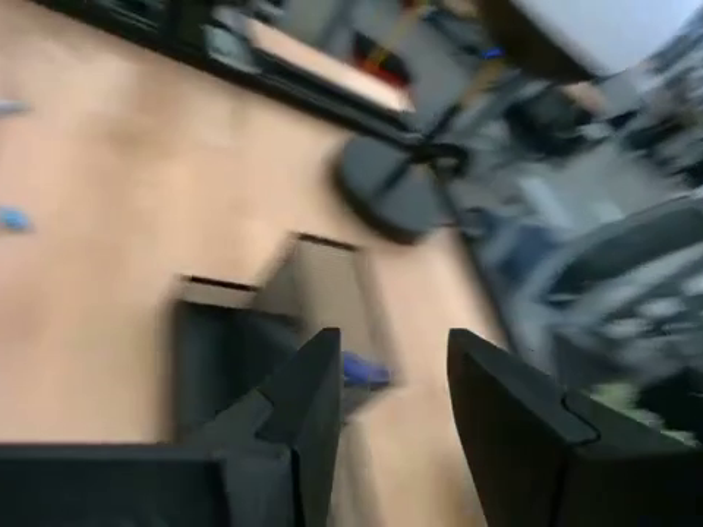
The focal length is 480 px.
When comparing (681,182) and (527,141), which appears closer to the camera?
(527,141)

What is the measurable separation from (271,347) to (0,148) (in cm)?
23.5

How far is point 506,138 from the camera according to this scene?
310.5cm

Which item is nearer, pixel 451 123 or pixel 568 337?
pixel 451 123

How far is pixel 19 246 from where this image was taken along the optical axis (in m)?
0.292

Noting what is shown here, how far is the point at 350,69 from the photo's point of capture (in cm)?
74.0

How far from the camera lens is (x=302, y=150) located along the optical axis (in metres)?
0.539

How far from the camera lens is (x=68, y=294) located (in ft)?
0.959

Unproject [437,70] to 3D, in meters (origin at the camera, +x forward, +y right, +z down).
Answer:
(3.861, 0.698, -1.572)

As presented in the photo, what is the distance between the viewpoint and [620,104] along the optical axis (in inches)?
113.67

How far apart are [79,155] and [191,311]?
0.508ft

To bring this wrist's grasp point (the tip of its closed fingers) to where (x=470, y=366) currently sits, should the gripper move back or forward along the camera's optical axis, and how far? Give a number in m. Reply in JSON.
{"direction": "back", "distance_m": 0.022}

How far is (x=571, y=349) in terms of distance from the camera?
7.506 feet

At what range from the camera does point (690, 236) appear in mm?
1388

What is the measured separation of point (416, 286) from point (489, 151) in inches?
117.53

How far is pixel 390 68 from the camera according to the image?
234.9 cm

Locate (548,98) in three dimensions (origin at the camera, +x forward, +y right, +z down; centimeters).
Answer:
(311.2, 129.5, -108.4)

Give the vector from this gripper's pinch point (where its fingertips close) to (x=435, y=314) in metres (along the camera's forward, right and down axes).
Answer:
(0.392, 0.079, 0.034)

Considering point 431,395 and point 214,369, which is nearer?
point 214,369

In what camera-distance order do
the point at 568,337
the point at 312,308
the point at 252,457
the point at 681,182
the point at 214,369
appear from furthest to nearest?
the point at 681,182 → the point at 568,337 → the point at 214,369 → the point at 312,308 → the point at 252,457

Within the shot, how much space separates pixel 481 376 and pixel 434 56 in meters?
4.411

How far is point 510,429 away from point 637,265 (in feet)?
5.629

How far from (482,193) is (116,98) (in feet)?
8.856

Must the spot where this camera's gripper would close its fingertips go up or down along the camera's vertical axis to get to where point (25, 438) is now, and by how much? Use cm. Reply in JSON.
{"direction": "down", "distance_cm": 7.1}

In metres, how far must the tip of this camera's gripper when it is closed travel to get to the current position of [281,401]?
0.045

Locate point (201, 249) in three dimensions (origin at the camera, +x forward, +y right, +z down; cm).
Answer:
(37.3, -11.9, -1.1)

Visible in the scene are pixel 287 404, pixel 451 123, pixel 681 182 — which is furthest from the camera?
pixel 681 182
